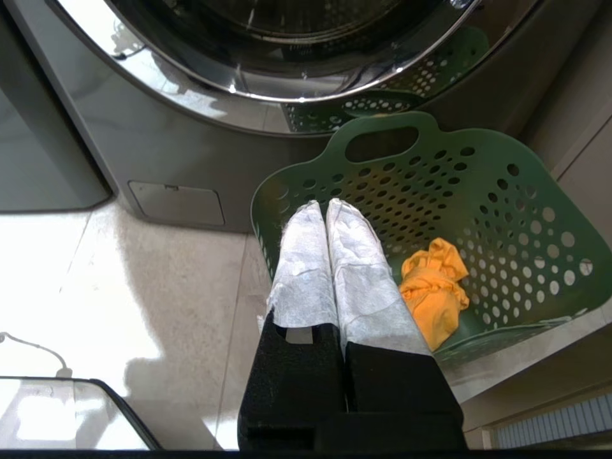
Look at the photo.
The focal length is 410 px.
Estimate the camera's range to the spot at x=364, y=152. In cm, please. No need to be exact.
55 cm
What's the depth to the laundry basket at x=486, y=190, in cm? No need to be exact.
63 cm
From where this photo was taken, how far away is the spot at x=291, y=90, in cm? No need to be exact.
51 cm
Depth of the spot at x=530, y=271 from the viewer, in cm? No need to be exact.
62 cm
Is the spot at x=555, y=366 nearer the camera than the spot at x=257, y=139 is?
Yep
